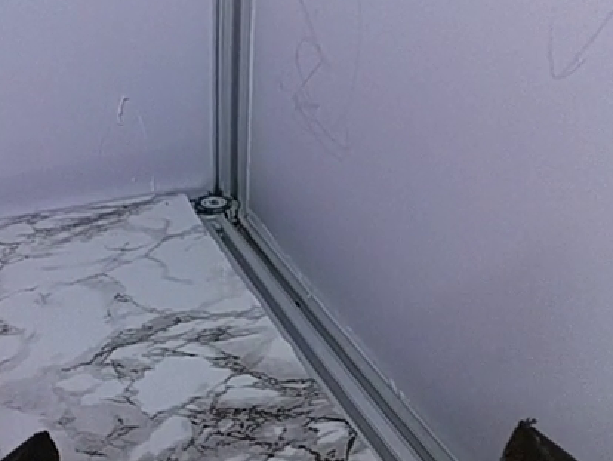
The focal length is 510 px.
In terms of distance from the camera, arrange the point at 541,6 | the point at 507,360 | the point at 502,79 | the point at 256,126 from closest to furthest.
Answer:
the point at 541,6
the point at 502,79
the point at 507,360
the point at 256,126

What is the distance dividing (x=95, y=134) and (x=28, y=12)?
0.142 metres

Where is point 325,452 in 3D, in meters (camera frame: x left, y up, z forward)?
(-0.011, -0.115, 0.248)

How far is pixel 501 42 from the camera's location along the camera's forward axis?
0.718 feet

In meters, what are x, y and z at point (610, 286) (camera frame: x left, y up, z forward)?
(-0.128, -0.025, 0.188)

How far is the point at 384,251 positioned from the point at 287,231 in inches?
5.97

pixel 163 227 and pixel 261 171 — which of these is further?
pixel 261 171

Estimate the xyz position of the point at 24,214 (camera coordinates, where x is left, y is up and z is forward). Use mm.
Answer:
(293, 15, 476)

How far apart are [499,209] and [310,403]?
14.7 centimetres

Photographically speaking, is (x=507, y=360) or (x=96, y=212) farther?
(x=96, y=212)

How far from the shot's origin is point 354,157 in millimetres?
354

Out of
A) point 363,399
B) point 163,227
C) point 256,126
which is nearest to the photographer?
point 363,399

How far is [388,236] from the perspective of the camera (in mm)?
333

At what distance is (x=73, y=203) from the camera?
0.500 m

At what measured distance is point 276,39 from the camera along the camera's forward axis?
43.2 centimetres

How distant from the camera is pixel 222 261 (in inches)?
15.96

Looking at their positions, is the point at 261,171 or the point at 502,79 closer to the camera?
the point at 502,79

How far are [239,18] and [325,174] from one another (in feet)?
0.651

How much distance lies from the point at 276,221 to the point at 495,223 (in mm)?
278

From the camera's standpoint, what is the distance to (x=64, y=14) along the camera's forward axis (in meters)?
0.414

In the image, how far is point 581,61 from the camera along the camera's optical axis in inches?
7.22

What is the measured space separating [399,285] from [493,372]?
91 millimetres

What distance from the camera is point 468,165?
25.6 cm
